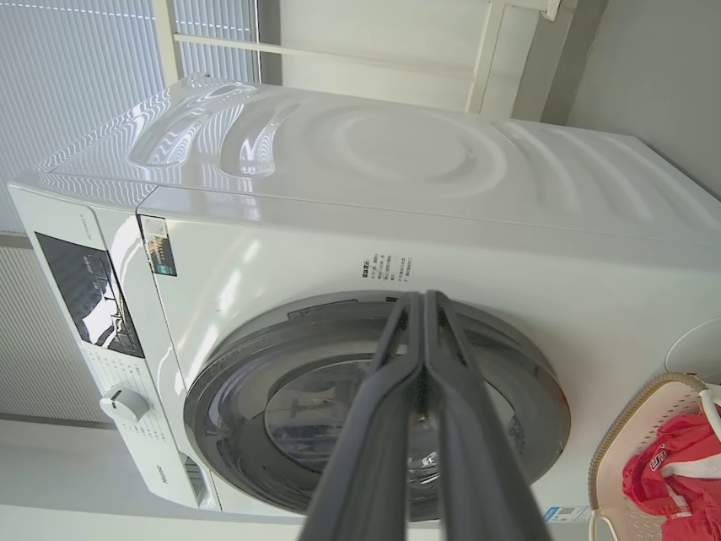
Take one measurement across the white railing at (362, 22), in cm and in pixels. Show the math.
True size: about 91.2 cm
Edge pixels: (155, 22), (500, 22)
Apparent size = 500 - 155 = 345 px
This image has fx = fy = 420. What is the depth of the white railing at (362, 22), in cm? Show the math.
Distance = focal length * true size / apparent size = 420 * 91.2 / 345 = 111.0 cm
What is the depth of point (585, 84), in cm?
107.1
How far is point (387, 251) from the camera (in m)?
0.409
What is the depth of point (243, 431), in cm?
54.0
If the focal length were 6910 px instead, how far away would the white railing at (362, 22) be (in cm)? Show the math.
Distance = focal length * true size / apparent size = 6910 * 91.2 / 345 = 1826.6 cm
